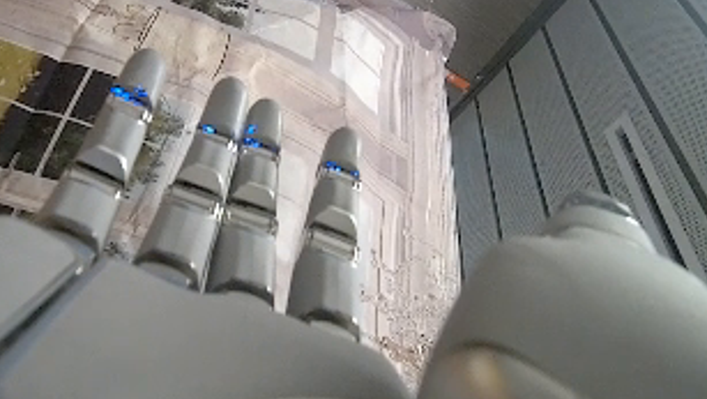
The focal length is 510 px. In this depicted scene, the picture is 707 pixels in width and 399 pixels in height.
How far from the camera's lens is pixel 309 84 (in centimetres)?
76.4

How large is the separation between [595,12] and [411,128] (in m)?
1.46

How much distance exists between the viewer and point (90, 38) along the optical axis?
1.965ft

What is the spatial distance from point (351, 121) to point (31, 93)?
0.44 m

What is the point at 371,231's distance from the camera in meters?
0.72

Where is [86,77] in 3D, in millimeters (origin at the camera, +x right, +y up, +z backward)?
(-322, 136, -565)

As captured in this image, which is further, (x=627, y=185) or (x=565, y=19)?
(x=565, y=19)

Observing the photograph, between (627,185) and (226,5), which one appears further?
(627,185)

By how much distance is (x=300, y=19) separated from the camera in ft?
2.77

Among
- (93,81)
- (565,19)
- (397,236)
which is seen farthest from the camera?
(565,19)

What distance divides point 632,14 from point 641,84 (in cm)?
29.0

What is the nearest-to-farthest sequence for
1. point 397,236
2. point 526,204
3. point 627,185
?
point 397,236
point 627,185
point 526,204

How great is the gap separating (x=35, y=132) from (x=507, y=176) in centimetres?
182.4

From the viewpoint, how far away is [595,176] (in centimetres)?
172.1

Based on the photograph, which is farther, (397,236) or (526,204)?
(526,204)

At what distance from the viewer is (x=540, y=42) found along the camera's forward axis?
7.412 feet

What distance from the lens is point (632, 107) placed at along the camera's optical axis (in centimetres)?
170.4

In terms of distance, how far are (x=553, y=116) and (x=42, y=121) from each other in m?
1.82

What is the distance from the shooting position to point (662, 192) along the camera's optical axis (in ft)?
4.93

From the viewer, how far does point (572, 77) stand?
2004 mm

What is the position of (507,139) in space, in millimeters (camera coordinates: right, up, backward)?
(592, 226, -2178)

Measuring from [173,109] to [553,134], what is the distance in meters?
1.64

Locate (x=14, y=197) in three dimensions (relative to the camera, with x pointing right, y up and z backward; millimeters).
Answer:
(-345, 2, -470)
